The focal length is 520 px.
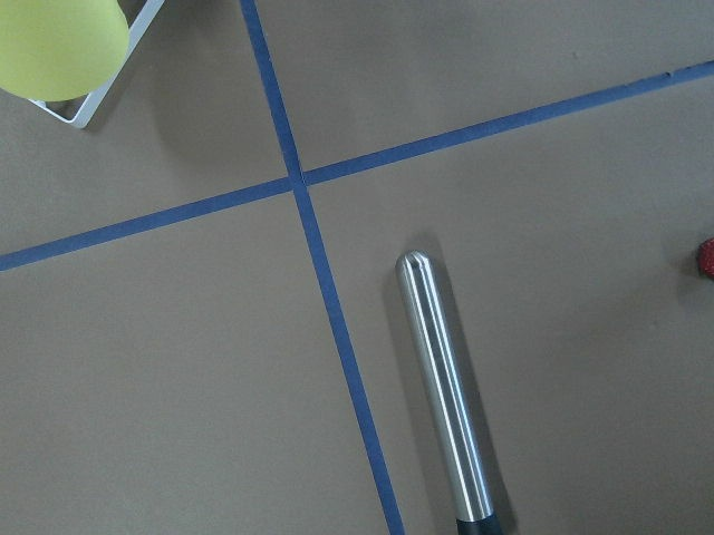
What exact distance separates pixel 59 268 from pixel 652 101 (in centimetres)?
41.4

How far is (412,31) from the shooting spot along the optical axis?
350 millimetres

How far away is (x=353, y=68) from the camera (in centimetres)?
34.9

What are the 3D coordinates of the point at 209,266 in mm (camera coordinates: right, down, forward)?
(-99, -2, 345)

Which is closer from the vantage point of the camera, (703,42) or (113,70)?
(113,70)

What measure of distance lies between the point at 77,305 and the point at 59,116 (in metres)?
0.123

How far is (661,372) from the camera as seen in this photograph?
0.351 meters

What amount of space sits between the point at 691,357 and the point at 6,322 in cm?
45.9

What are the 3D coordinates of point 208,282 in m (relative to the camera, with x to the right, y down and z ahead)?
(-0.099, 0.008, 0.345)

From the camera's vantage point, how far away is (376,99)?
0.349 m

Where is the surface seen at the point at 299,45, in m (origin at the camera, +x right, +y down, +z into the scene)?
(-0.039, -0.152, 0.348)

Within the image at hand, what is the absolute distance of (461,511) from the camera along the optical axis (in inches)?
13.04

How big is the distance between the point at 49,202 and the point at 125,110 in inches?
3.10

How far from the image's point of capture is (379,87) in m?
0.349

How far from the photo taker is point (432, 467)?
347mm

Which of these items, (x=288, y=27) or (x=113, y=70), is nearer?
(x=113, y=70)

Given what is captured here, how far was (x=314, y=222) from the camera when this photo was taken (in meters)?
0.347

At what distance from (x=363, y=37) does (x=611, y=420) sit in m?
0.308

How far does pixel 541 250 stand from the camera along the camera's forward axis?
350mm

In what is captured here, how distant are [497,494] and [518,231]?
0.581ft
